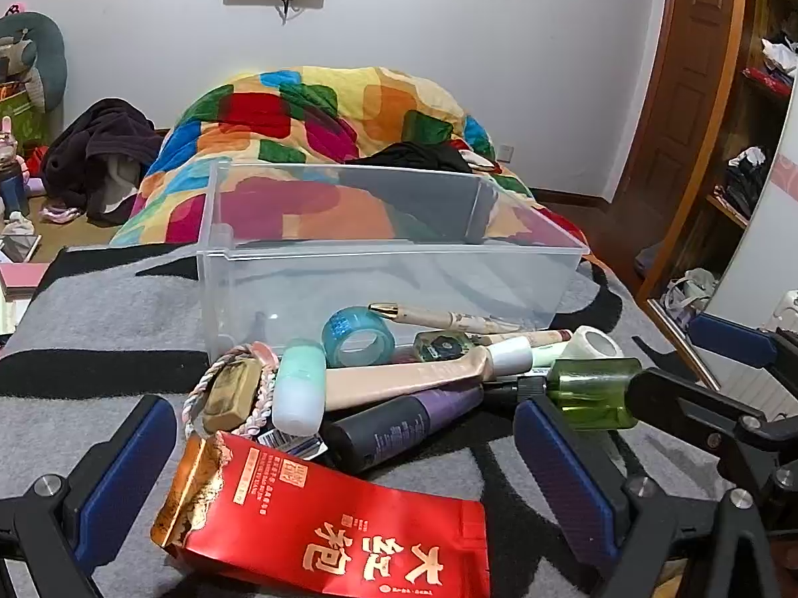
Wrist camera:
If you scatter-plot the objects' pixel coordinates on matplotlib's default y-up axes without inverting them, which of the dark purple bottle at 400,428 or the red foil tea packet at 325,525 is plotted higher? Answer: The red foil tea packet.
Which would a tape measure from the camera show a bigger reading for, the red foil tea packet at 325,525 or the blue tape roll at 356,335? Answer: The blue tape roll.
